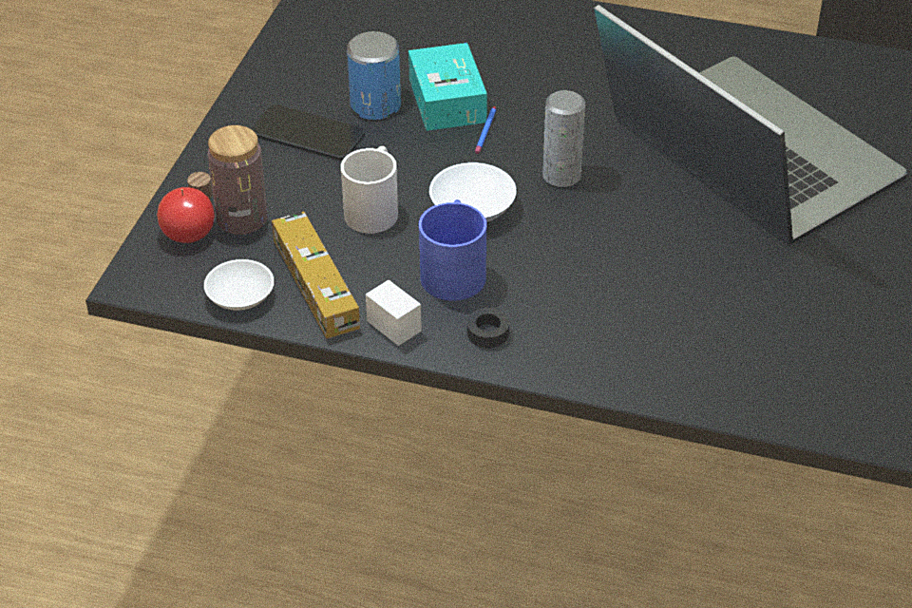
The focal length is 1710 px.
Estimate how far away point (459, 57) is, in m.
2.50
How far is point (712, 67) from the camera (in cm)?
255.2
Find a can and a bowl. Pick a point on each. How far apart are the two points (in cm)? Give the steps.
Can: at (563, 139), depth ~ 230.7 cm
Bowl: at (475, 188), depth ~ 236.0 cm
Difference across the image ~ 13.5 cm
Depth difference = 236.0 - 230.7 = 5.3 cm
Distance = sqrt(difference across the image**2 + depth difference**2) = sqrt(13.5**2 + 5.3**2) = 14.5 cm
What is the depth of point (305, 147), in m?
2.43
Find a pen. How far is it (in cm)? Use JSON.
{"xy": [485, 130], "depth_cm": 245.3}
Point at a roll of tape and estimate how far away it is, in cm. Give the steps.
Pixel: (489, 319)
Edge pixels: (467, 327), (508, 327)
Apparent size = 508 - 467 = 41 px
Actual size ~ 5.1 cm
Distance = focal length * actual size / apparent size = 1710 * 5.1 / 41 = 212.7 cm
